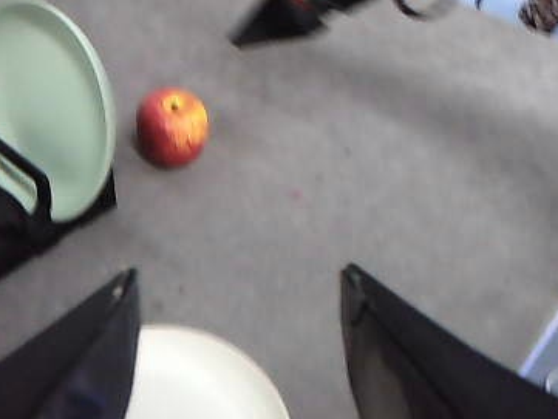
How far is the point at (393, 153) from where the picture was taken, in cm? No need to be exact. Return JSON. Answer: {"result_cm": 74}
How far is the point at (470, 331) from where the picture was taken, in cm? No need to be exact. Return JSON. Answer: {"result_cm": 60}
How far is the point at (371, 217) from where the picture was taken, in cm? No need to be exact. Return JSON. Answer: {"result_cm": 68}
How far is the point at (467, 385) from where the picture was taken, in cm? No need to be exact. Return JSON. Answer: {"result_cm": 9}
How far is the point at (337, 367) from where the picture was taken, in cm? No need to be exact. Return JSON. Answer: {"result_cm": 57}
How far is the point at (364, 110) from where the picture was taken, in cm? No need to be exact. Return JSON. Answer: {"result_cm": 79}
